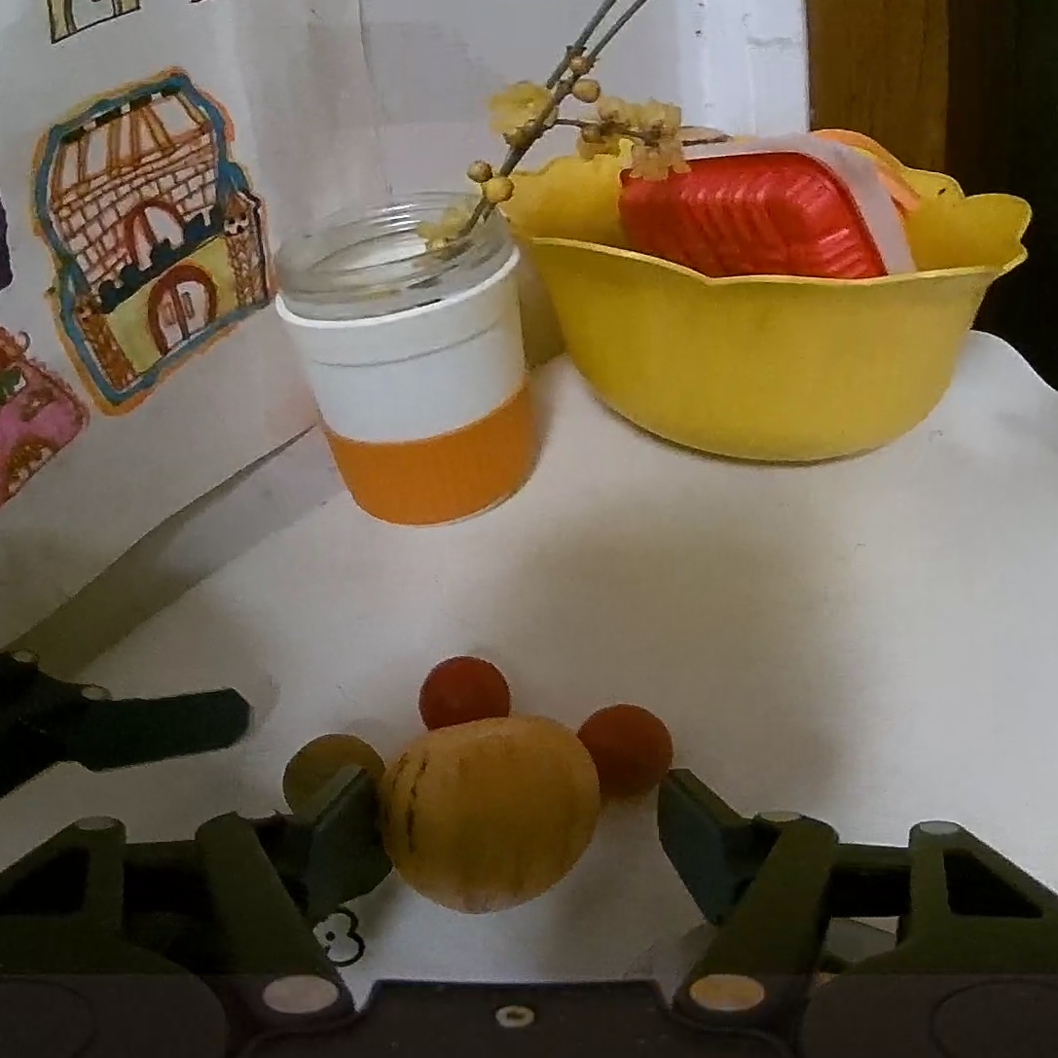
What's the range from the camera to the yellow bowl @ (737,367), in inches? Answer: About 8.5 inches
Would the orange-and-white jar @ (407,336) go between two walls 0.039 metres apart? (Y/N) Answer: N
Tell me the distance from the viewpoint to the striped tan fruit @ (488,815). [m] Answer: About 0.128 metres
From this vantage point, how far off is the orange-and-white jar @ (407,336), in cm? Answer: About 20.8 centimetres
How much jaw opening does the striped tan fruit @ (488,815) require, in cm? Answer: About 4.3 centimetres
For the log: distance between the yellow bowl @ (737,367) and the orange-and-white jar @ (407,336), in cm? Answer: About 10.4 centimetres
